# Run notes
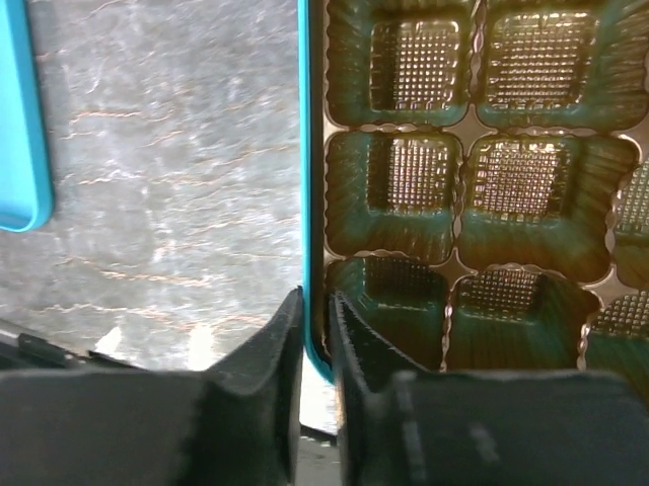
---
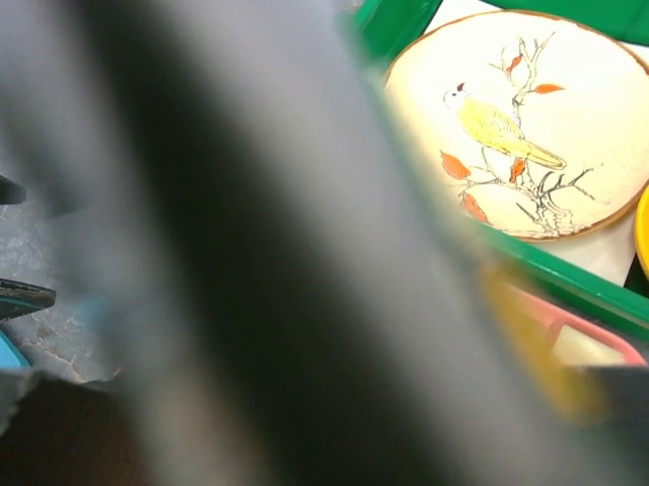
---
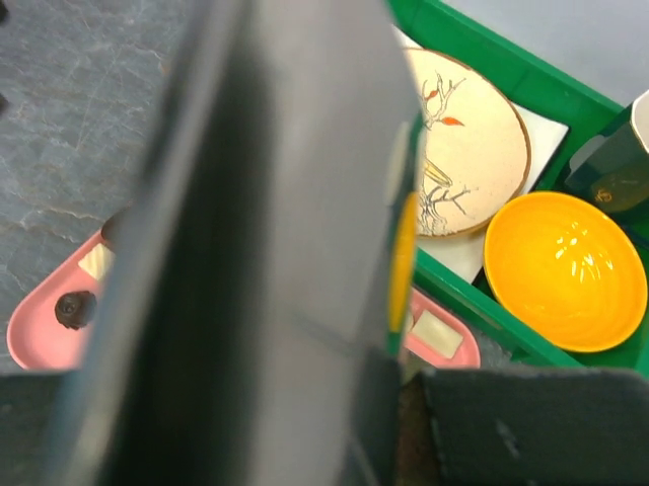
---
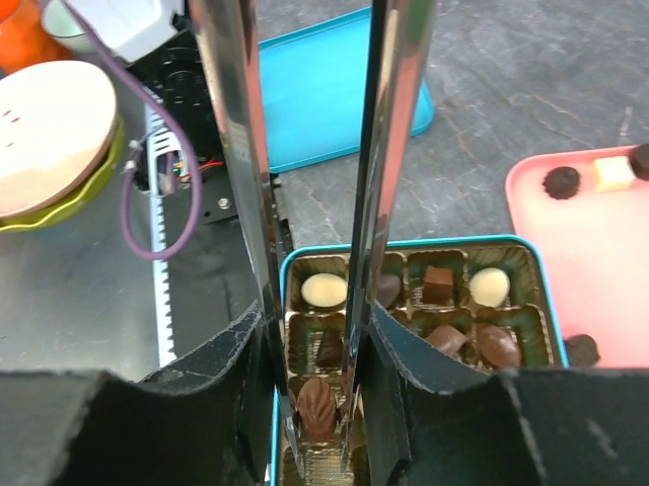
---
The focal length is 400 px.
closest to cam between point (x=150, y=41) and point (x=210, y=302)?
Point (x=150, y=41).

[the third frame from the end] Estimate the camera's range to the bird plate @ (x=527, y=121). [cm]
Around 29.7 cm.

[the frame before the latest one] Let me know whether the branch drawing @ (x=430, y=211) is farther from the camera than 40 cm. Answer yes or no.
No.

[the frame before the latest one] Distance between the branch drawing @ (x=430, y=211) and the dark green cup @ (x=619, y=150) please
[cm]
Around 14.1 cm.

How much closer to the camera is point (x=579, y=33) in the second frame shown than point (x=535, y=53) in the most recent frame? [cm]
10.0 cm.

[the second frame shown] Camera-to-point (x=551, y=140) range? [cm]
Around 28.9 cm.

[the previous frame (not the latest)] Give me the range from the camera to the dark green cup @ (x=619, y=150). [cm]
Around 28.7 cm.

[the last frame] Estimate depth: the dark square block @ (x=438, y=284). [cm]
Around 28.9 cm.

